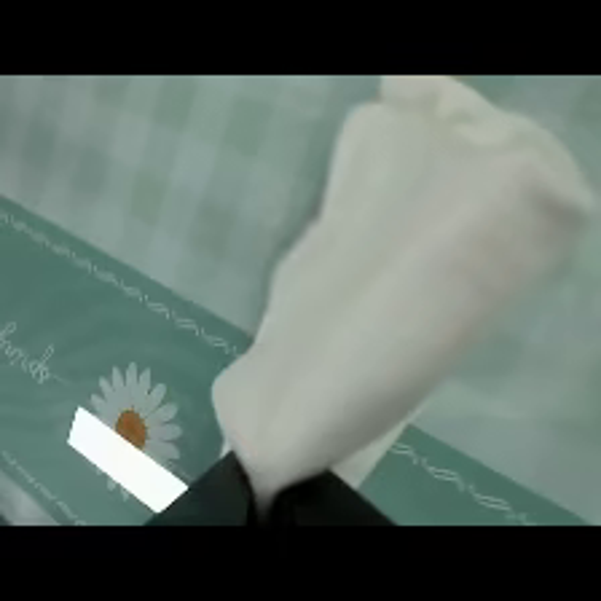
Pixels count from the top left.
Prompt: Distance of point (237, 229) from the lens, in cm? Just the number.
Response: 48.0

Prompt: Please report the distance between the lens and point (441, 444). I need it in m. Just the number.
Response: 0.402

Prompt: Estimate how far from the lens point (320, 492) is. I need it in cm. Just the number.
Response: 14.9

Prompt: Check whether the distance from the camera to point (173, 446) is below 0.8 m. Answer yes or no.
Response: yes

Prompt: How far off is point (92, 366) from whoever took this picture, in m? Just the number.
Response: 0.587

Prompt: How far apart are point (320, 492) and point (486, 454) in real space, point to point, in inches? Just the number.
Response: 10.7

